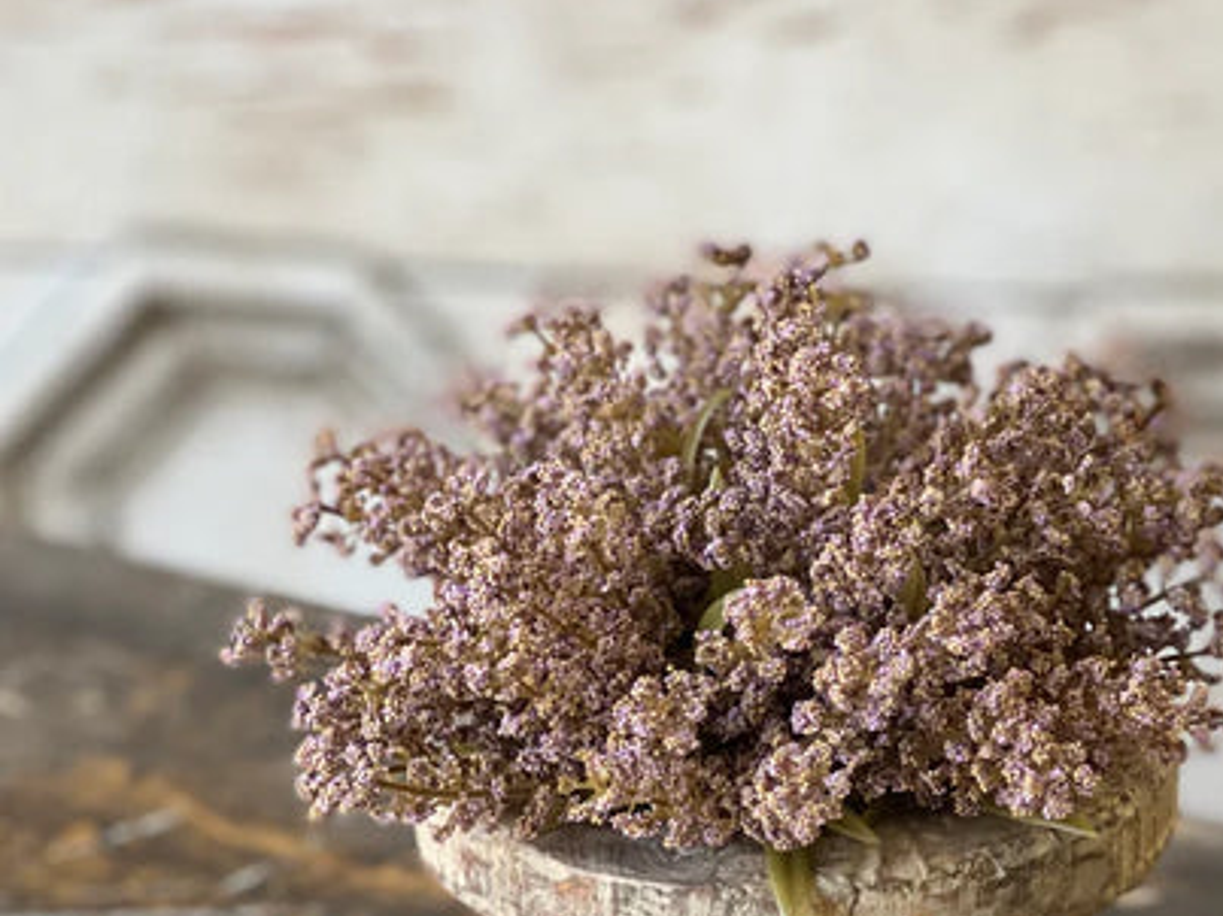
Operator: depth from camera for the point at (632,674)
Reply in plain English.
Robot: Maybe 76.2 cm.
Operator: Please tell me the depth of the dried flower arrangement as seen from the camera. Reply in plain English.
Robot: Around 74.7 cm.
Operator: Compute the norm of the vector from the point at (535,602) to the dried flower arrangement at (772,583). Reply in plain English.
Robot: 4.2 cm or so.
